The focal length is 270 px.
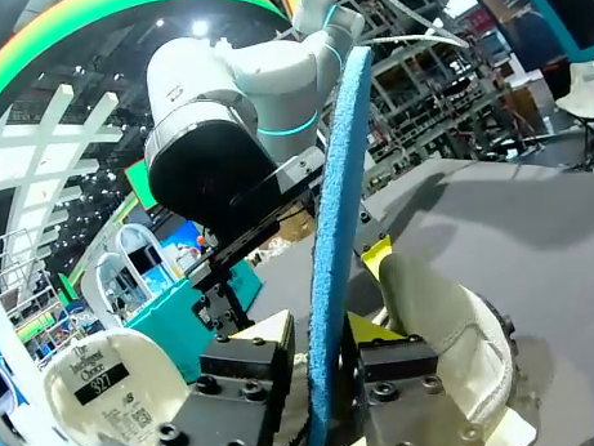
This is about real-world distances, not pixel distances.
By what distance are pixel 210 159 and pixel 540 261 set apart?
0.267 metres

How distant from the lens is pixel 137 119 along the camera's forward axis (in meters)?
5.171

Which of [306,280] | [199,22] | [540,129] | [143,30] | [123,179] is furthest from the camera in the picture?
[123,179]

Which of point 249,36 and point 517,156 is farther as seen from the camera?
point 249,36

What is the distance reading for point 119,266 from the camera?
4.740m

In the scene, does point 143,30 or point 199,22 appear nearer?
point 143,30

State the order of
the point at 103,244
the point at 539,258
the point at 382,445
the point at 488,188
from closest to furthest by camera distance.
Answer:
the point at 382,445 < the point at 539,258 < the point at 488,188 < the point at 103,244

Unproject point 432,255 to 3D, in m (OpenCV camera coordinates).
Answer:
(0.169, 0.043, 0.313)

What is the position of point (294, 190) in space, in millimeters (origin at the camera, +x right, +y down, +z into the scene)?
(-2, -21, 176)

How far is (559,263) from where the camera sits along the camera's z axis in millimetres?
142

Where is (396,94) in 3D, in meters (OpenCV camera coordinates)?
(0.841, -1.122, 2.078)

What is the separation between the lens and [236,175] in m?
0.165

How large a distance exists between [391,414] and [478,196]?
0.403m

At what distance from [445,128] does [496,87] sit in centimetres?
84.3

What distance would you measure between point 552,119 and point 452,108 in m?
1.479

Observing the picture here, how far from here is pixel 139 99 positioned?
4.865 meters

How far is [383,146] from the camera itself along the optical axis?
2.189 metres

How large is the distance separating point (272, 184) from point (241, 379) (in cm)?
12.5

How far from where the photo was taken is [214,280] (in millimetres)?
192

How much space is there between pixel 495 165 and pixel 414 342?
479mm

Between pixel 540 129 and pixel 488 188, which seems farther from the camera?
pixel 540 129

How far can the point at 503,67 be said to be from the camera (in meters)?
3.575

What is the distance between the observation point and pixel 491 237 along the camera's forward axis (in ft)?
0.818
